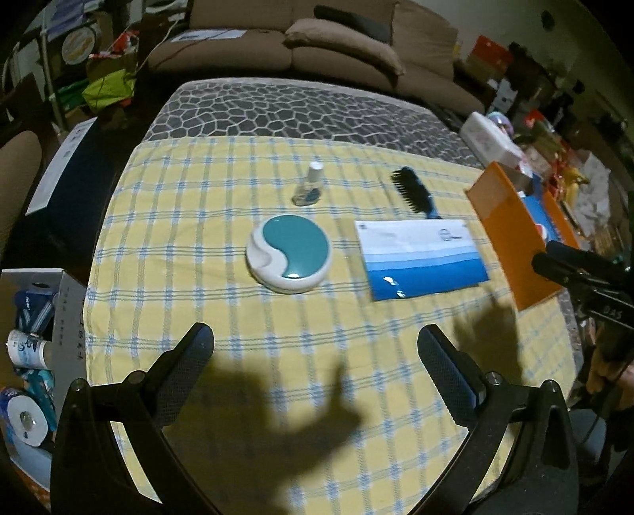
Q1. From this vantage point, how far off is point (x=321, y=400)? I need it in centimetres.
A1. 17.3 cm

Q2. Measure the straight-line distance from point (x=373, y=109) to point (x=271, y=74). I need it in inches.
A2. 23.5 in

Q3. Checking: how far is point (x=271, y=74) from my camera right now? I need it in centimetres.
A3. 78.7 cm

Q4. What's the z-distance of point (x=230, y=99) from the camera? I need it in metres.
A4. 0.370 m

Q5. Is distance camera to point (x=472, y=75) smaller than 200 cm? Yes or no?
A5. yes

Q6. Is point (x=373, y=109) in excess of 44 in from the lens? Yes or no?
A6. no

